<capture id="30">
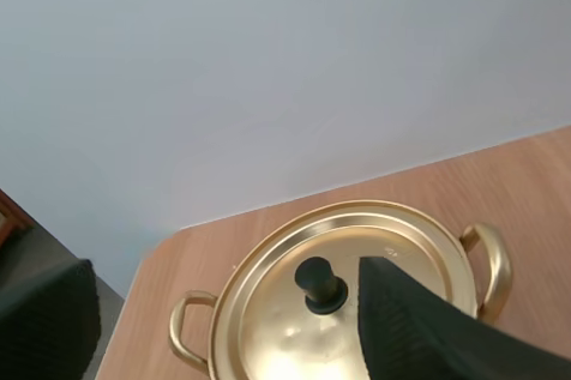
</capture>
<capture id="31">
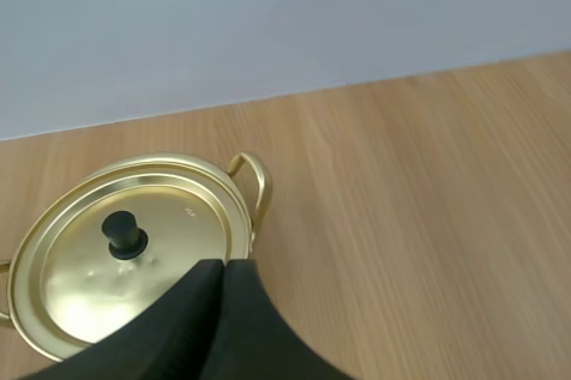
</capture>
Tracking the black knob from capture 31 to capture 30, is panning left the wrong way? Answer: yes
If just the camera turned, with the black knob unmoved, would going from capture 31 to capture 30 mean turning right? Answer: no
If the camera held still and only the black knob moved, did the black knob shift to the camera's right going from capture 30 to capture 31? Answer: no
